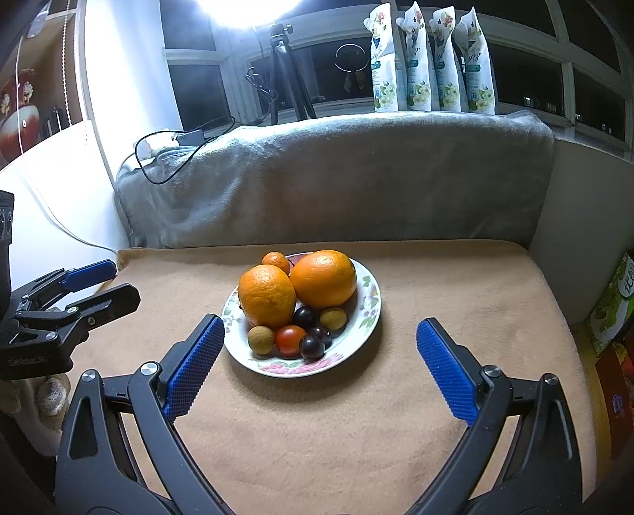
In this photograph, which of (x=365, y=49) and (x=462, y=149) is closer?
(x=462, y=149)

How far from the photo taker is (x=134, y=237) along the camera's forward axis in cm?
47.5

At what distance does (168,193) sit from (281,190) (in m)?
0.227

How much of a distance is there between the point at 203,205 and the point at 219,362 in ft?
0.823

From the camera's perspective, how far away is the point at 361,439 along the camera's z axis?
15.3cm

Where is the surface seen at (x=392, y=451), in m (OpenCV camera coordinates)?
(0.058, 0.158, 0.138)

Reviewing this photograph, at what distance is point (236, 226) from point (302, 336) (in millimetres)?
218

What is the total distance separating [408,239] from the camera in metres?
0.335

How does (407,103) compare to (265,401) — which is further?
(407,103)

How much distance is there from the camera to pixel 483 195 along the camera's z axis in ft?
0.865

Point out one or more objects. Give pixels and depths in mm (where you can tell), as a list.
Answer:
- red tomato [289,340]: 224 mm
- flowered plate [370,312]: 236 mm
- small mandarin [276,262]
- grey blanket [337,178]: 305 mm

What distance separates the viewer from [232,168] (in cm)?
32.6

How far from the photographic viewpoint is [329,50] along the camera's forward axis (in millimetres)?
1255

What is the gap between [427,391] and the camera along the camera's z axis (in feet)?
0.575

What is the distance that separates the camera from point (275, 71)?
0.333 meters

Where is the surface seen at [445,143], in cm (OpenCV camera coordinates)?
(15.2, -12.8, 24.4)

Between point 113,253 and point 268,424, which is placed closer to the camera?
point 268,424

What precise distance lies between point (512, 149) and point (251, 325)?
14.86 inches
